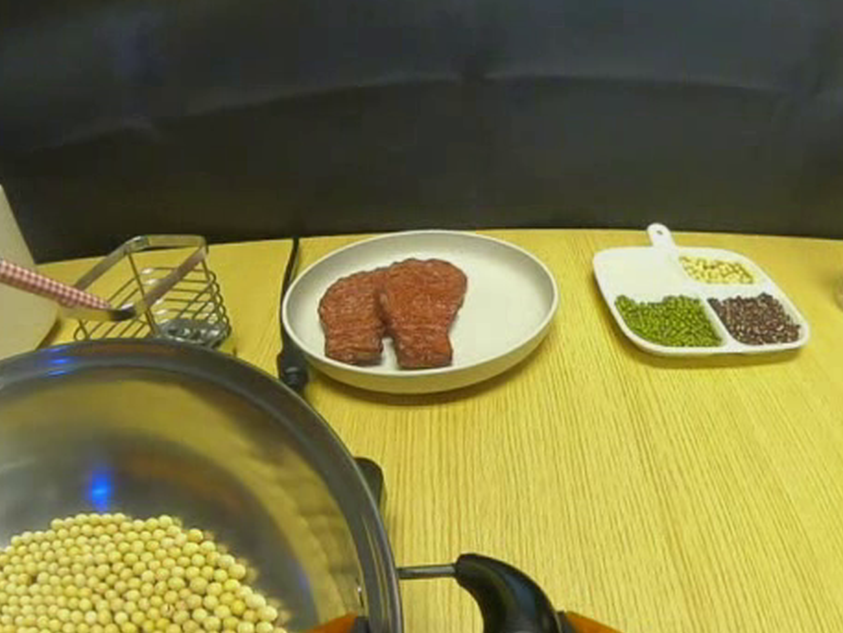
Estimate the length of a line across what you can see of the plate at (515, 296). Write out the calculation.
Real size: about 20.8 cm
Opposite edges: (283, 312), (556, 312)
Size in the image = 556 - 283 = 273 px
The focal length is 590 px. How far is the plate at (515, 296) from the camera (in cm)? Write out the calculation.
Depth = focal length * real size / size in the image = 590 * 20.8 / 273 = 45.0 cm
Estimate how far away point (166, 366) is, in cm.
21.3
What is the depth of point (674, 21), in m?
0.437
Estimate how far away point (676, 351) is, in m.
0.402
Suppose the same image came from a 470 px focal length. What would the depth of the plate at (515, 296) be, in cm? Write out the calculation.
Depth = focal length * real size / size in the image = 470 * 20.8 / 273 = 35.8 cm
